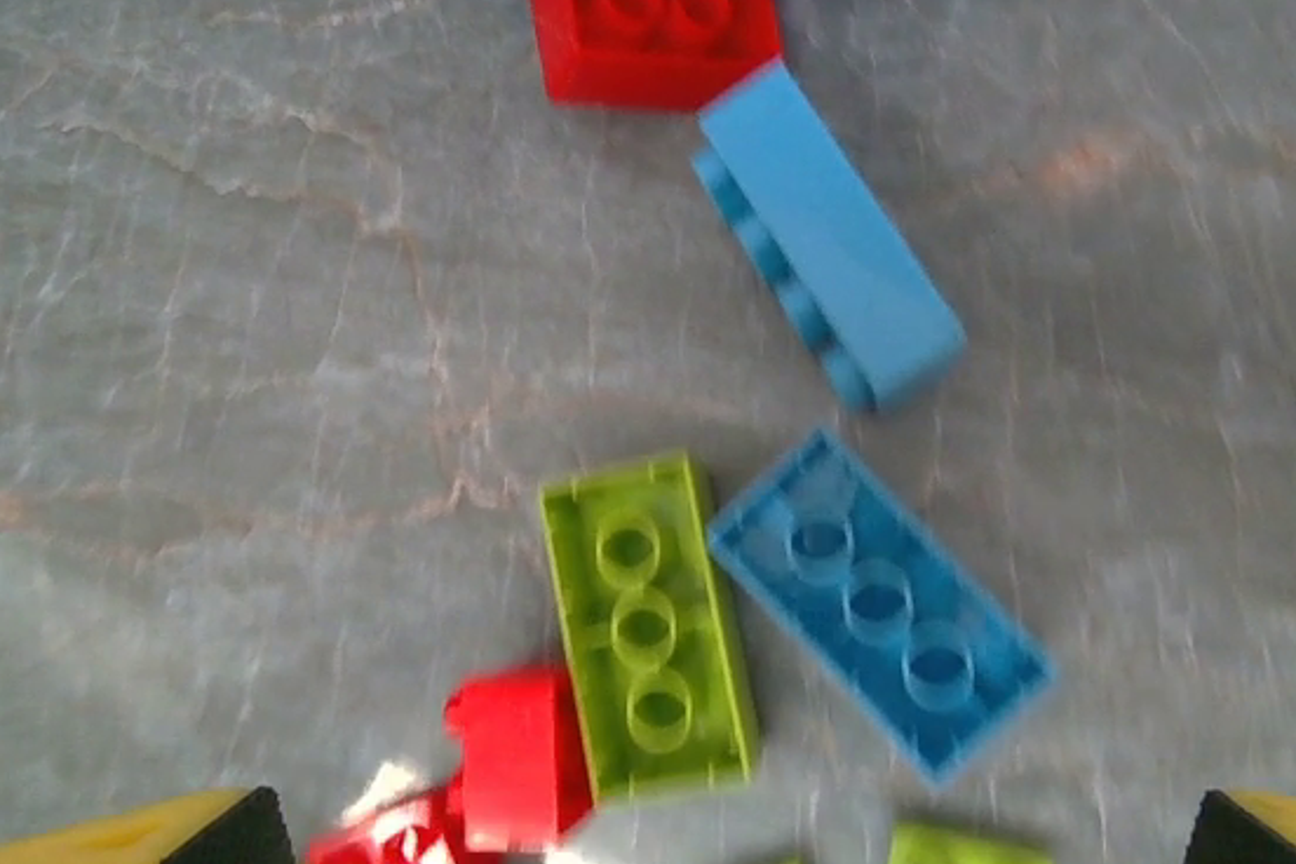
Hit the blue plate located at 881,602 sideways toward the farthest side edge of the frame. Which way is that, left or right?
left

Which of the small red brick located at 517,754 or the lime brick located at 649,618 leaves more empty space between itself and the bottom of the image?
the lime brick

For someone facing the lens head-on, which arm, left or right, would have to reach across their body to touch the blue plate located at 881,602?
right

